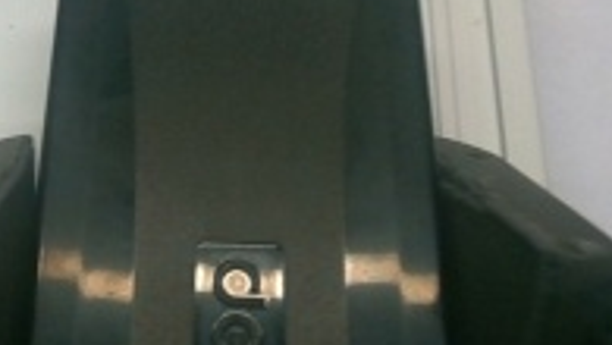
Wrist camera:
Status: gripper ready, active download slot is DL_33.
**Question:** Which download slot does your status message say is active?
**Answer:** Slot DL_33

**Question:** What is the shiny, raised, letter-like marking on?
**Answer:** It is on the dark glossy object, along its matte middle strip.

**Question:** How far is the spot at column 236, row 208 to the spot at pixel column 387, row 202? Tell me briefly.
**Answer:** Just about 18 millimetres.

**Question:** Estimate the camera's range to the spot at column 236, row 208. Answer in a sentence.
**Answer:** It's about 81 millimetres away.

**Question:** From the camera, how far is the spot at pixel column 158, row 249? Tell me briefly.
**Answer:** Close to 79 millimetres.

**Question:** Estimate the distance from the camera to the spot at pixel column 456, row 79. Tell me briefly.
**Answer:** Close to 135 millimetres.

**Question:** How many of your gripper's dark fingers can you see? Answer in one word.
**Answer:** Two

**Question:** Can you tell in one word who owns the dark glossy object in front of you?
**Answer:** Unknown

